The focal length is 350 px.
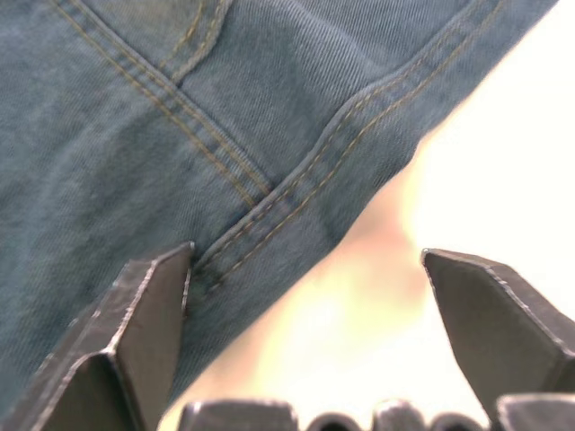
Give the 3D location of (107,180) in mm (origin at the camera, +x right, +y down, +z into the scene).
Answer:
(-54, -10, 104)

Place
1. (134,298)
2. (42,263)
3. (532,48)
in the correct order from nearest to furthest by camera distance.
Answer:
(134,298) < (42,263) < (532,48)

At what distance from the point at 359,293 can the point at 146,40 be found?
0.10 metres

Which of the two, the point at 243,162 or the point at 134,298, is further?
the point at 243,162

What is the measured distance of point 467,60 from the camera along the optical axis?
0.12 meters

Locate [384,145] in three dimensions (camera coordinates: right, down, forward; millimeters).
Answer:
(29, -21, 107)

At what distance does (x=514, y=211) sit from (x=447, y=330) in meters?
0.05

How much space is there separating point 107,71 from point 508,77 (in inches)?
5.54

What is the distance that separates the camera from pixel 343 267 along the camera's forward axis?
108 mm

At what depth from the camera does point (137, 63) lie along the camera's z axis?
0.368 feet

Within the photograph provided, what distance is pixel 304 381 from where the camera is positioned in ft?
0.33

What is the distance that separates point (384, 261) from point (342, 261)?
0.042ft

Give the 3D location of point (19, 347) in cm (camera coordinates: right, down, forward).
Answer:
(-7.2, 3.5, 9.3)

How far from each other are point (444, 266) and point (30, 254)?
115mm

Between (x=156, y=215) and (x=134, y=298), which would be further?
(x=156, y=215)

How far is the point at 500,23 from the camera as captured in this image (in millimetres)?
125

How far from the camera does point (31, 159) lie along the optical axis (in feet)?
0.36

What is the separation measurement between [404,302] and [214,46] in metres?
0.10

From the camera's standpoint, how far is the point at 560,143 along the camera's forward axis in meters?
0.12

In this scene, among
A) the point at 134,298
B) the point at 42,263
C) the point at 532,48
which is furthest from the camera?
the point at 532,48

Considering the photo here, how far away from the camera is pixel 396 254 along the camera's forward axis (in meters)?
0.11

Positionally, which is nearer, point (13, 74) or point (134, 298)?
point (134, 298)

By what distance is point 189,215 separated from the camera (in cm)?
10.4
